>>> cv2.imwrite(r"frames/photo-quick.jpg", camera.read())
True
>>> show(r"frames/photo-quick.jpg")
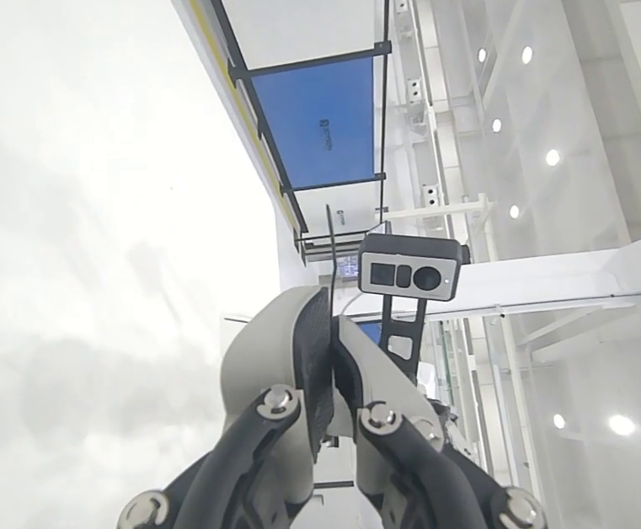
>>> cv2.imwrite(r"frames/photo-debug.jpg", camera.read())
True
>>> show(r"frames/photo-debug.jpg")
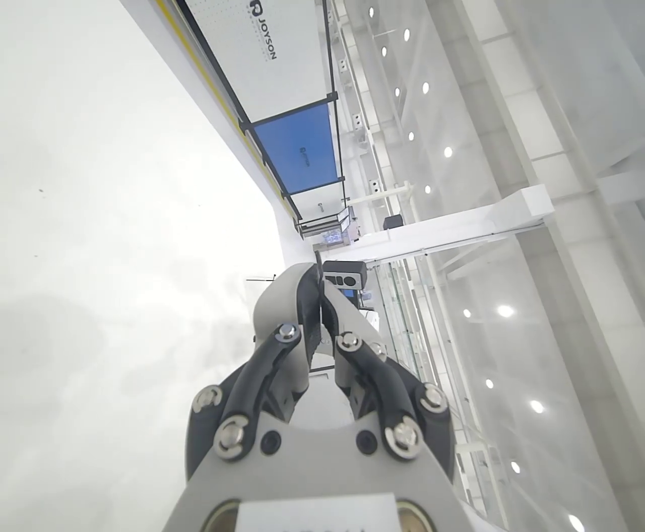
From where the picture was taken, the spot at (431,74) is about 3.5 m away.
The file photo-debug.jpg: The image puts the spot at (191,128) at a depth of 0.4 m.
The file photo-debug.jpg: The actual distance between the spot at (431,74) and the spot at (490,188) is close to 2.1 m.
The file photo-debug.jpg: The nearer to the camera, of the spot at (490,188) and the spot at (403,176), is the spot at (490,188).
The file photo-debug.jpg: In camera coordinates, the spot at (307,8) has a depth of 1.2 m.
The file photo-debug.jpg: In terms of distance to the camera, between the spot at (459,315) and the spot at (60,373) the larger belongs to the spot at (459,315).
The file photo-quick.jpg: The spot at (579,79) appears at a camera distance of 3.5 m.
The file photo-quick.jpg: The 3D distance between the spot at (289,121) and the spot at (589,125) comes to 2.8 m.
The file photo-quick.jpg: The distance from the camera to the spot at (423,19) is 5.1 m.
